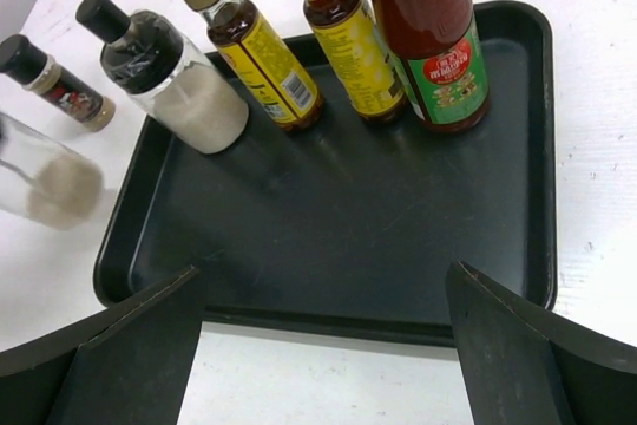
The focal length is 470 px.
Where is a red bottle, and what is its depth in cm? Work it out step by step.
Position in the image: (427, 17)
Endpoints: (382, 36), (475, 14)
Size in the image = sqrt((475 - 382)^2 + (36 - 14)^2) = 96 px
Actual size ≈ 5.1 cm
Distance from the camera = focal length * actual size / size in the image = 470 * 5.1 / 96 = 25.0 cm
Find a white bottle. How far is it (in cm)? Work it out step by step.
Position in the image: (191, 105)
Endpoints: (132, 98), (189, 39)
Size in the image = sqrt((189 - 132)^2 + (98 - 39)^2) = 82 px
Actual size ≈ 6.1 cm
Distance from the camera = focal length * actual size / size in the image = 470 * 6.1 / 82 = 35.0 cm
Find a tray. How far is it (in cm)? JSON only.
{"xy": [350, 223], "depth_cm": 32.6}
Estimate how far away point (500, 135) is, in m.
0.31
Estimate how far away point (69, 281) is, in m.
0.41
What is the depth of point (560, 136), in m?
0.29
